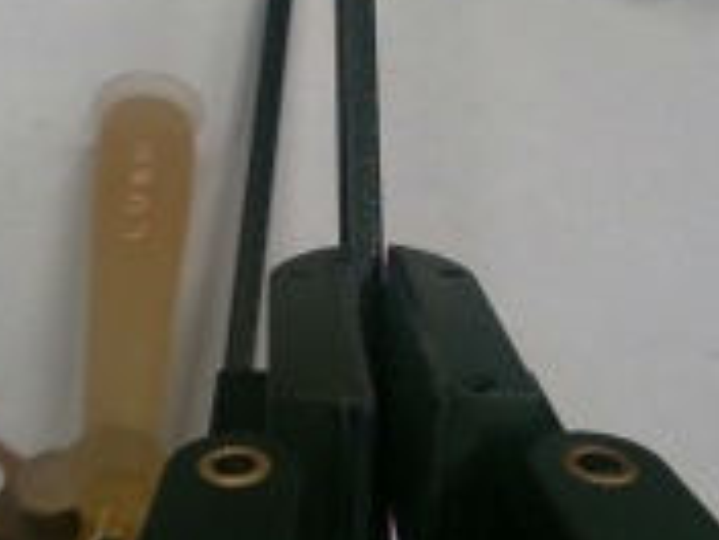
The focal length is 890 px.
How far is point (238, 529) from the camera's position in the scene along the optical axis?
6.3 cm

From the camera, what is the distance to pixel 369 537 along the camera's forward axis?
87 millimetres

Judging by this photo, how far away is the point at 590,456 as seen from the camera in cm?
7.4

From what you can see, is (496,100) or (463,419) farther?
(496,100)

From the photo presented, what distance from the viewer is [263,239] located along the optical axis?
16.8 centimetres

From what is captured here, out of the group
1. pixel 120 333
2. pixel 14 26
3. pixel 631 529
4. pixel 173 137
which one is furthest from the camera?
pixel 14 26

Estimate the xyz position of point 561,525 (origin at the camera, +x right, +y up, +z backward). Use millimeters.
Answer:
(15, -19, -66)

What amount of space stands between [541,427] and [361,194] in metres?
0.044

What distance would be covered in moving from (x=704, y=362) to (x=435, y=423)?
0.118 metres

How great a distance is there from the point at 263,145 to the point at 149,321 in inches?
2.08

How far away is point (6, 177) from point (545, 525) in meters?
0.132

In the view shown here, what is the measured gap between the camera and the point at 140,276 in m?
0.141

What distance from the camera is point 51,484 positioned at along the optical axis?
0.122m

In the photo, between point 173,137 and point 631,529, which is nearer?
point 631,529

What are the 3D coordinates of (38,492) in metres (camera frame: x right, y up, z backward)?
(-0.045, -0.031, -0.122)

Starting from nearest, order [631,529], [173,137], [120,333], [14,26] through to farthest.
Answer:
[631,529]
[120,333]
[173,137]
[14,26]

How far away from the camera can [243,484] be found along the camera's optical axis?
2.70 inches

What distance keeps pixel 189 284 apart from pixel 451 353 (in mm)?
89

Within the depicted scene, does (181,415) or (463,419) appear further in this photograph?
(181,415)

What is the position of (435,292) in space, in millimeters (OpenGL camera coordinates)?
(8, -2, -95)

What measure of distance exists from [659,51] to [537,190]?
5.8 centimetres

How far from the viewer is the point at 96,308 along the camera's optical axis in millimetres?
137

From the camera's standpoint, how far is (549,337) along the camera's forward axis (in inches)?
6.84
